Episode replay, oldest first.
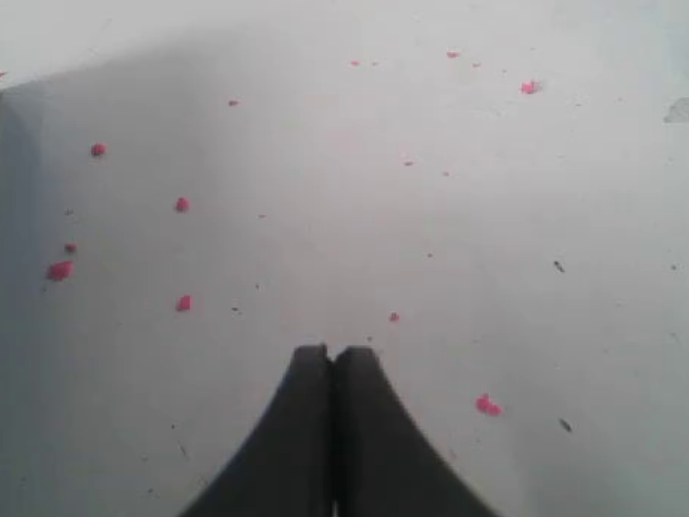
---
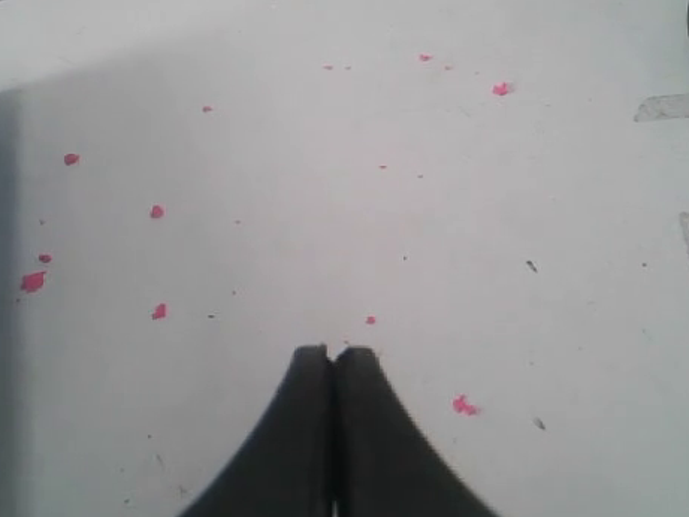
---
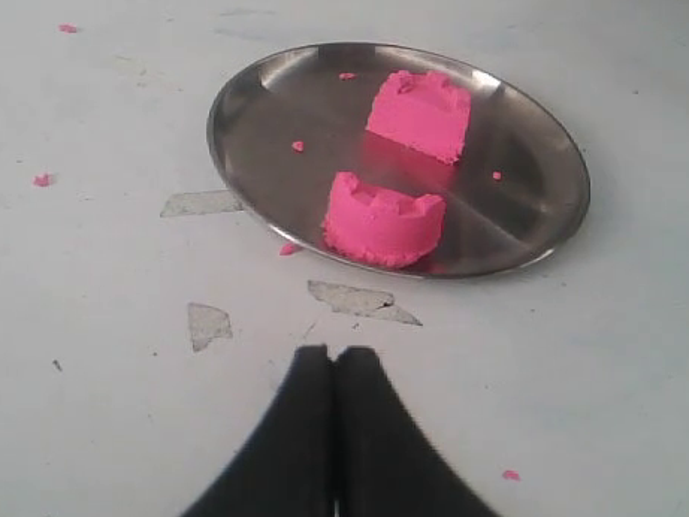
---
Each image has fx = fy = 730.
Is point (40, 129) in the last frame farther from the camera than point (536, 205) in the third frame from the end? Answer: yes
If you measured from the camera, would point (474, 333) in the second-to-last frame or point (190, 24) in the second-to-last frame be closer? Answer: point (474, 333) in the second-to-last frame
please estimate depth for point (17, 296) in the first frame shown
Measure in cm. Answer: about 35.8 centimeters
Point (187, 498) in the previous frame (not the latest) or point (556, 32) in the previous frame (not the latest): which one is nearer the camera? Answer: point (187, 498) in the previous frame (not the latest)
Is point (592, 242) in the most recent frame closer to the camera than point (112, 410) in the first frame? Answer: no
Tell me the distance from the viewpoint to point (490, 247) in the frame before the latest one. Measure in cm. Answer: about 33.0 centimeters
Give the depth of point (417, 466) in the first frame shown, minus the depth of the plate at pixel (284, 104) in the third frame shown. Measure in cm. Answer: -44.9 centimeters
